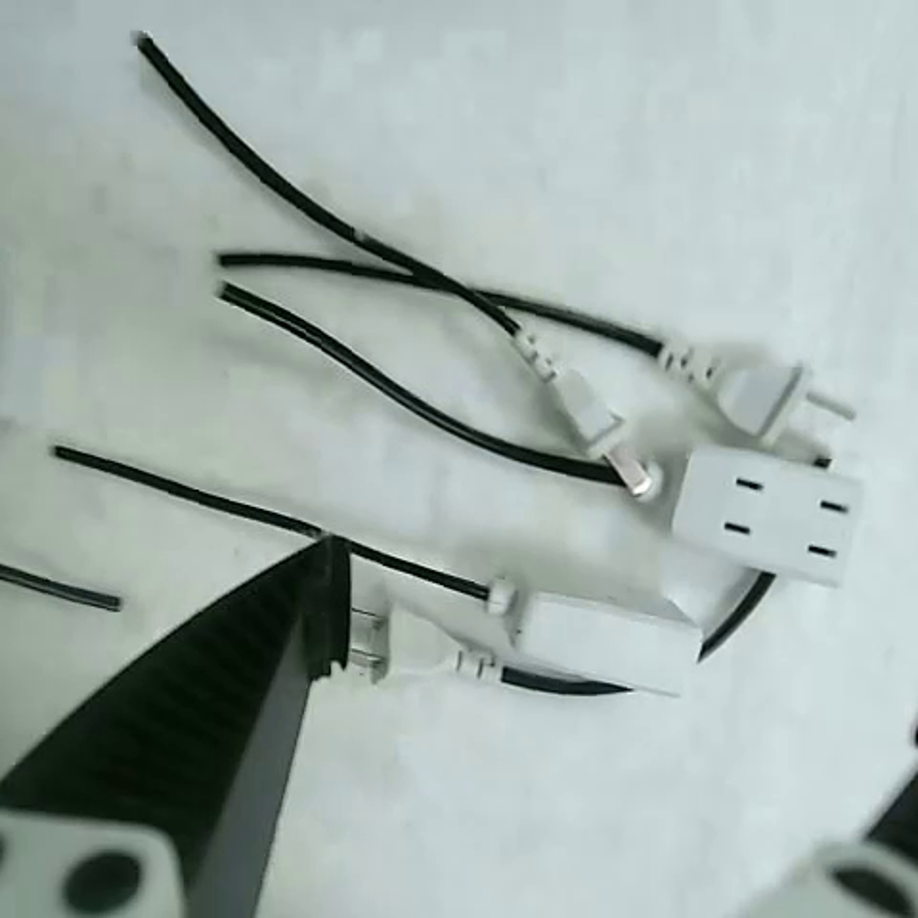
Q1. how wide would u say the white plug @ column 775, row 515 is
Round it. Say it as you would aloud.
A1. Three centimetres

Q2. From where this photo was taken, how far away is the white plug @ column 775, row 515? Round it. Say it as you would aloud.
A2. Twenty-two centimetres

